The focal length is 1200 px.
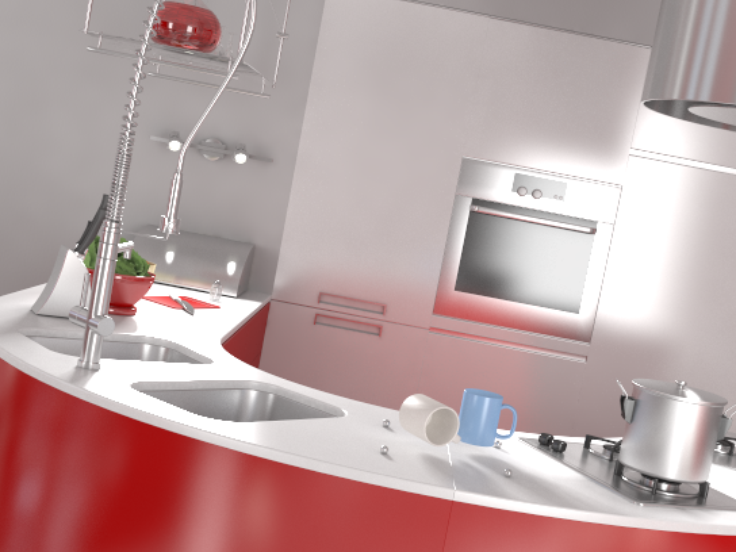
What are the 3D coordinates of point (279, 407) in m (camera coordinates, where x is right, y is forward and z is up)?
(-0.20, 2.71, -0.30)

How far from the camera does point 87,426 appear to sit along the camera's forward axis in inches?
90.9

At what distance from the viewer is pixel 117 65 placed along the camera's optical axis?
4423 mm

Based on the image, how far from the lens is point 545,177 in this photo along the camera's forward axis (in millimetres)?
4410

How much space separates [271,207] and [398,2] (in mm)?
881

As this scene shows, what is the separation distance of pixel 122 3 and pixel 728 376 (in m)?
2.62

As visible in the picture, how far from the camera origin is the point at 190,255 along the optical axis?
4.22 m

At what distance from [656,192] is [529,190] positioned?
1.54ft

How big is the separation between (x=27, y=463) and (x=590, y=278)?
100.0 inches

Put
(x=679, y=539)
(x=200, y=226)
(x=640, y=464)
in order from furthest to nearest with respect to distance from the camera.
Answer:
(x=200, y=226)
(x=640, y=464)
(x=679, y=539)

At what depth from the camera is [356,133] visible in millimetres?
4418

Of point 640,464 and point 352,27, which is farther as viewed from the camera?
point 352,27

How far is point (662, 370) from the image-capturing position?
4.45 m

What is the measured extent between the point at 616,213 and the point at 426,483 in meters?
2.54

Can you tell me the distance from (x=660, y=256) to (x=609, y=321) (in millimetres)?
306

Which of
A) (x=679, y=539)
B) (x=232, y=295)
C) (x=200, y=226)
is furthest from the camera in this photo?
(x=200, y=226)

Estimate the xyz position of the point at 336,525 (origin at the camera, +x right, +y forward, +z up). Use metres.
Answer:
(-0.06, 2.10, -0.44)

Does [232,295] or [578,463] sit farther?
[232,295]

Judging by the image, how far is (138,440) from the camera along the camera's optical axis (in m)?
2.23

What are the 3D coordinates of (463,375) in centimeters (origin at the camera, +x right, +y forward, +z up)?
(36, 447, -37)

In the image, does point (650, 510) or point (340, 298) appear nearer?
point (650, 510)

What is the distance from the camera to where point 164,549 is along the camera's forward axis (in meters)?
2.21

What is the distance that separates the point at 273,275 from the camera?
4466mm
